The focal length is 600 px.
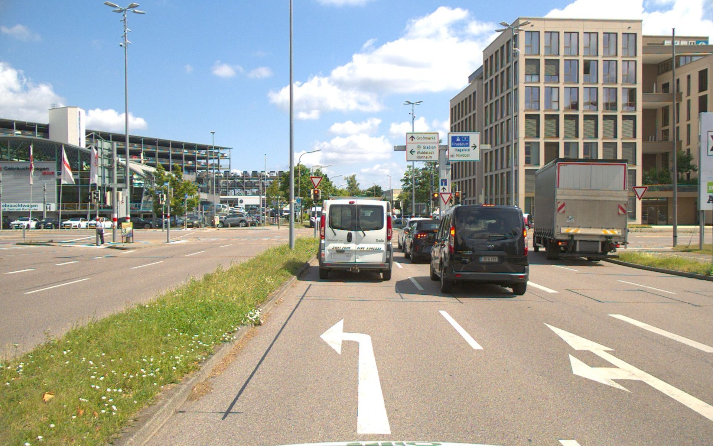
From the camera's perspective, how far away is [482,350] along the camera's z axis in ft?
23.6

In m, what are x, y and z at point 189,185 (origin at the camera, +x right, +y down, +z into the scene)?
(-18.84, -3.51, 65.29)

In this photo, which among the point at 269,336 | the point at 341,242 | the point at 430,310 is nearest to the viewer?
the point at 269,336

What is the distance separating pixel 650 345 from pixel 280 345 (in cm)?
462

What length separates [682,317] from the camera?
1000 centimetres

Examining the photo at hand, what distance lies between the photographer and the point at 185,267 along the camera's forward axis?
19.1 metres

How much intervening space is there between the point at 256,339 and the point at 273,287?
3.76 m

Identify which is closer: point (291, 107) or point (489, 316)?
point (489, 316)

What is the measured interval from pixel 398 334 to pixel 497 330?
1.50 meters

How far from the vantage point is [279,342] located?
24.5 ft

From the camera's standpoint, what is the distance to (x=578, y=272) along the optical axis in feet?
60.4

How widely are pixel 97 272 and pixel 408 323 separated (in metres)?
12.5

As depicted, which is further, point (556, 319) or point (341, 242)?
point (341, 242)

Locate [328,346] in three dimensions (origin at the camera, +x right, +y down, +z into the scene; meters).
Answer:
(-0.41, 1.46, 7.23)

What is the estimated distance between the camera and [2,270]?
65.9 feet

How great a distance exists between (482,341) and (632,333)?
2.40m

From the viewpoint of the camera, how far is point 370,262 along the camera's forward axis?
1473cm

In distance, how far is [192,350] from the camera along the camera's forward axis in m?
5.98

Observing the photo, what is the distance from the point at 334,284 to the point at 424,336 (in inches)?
250

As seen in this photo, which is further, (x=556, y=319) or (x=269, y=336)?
(x=556, y=319)

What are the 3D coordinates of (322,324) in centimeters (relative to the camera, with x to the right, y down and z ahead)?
(-58, 147, 883)

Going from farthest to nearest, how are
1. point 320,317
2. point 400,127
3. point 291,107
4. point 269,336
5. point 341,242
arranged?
point 400,127 > point 291,107 > point 341,242 > point 320,317 > point 269,336

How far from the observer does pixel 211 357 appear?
6042mm
